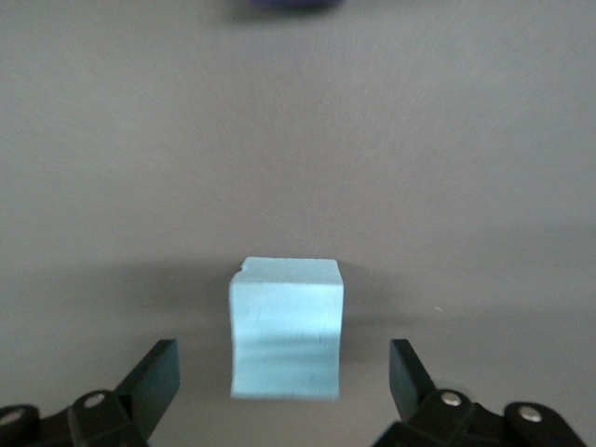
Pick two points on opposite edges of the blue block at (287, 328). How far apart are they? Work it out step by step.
Real size ≈ 5.4 cm
Edges: (232, 327), (340, 329)
Apparent size = √((340 − 232)² + (329 − 327)²) = 108 px
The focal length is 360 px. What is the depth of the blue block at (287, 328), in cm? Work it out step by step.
Depth = focal length × real size ÷ apparent size = 360 × 5.4 ÷ 108 = 18.0 cm
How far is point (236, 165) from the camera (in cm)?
23.2
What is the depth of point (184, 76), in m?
0.226
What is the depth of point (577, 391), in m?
0.250
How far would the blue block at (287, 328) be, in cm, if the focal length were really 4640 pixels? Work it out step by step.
Depth = focal length × real size ÷ apparent size = 4640 × 5.4 ÷ 108 = 232.0 cm
